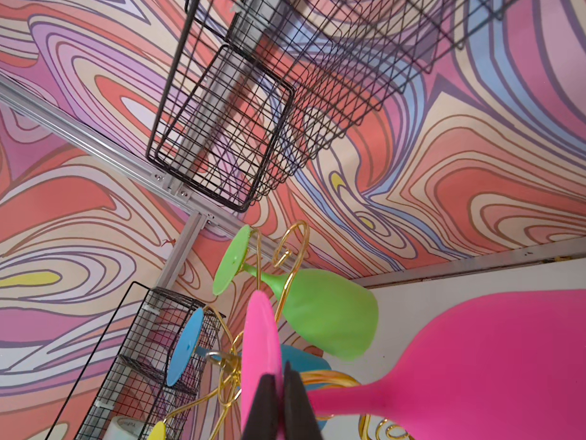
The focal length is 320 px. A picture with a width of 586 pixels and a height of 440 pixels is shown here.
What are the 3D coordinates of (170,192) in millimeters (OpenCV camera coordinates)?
(-265, -56, 666)

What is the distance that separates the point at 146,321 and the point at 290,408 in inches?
23.35

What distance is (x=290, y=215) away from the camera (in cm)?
65.4

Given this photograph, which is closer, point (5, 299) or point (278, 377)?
point (278, 377)

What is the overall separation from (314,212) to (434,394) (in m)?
0.496

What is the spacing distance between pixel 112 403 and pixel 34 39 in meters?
0.568

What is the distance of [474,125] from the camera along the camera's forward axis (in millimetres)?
357

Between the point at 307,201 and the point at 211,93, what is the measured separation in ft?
0.870

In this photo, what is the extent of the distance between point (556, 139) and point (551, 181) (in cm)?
6.0

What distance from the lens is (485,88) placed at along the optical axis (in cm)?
32.1

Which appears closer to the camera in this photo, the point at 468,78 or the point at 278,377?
the point at 278,377

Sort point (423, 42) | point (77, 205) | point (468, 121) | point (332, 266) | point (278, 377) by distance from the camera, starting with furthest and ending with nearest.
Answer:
point (332, 266)
point (77, 205)
point (468, 121)
point (423, 42)
point (278, 377)

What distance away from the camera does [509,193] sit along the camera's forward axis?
1.355ft

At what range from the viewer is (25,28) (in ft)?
1.500

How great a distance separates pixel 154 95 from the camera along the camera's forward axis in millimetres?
490

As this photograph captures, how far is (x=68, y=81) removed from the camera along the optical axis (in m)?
0.524

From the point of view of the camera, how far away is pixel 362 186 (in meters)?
0.505

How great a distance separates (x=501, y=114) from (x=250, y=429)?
14.72 inches

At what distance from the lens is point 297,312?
337 mm

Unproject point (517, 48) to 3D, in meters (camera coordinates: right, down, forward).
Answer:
(0.194, -0.140, 0.284)

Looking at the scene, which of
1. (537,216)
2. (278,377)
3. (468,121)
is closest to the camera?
(278,377)

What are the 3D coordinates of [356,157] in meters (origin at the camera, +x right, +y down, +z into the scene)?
(0.088, -0.084, 0.458)

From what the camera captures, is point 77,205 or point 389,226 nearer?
point 389,226
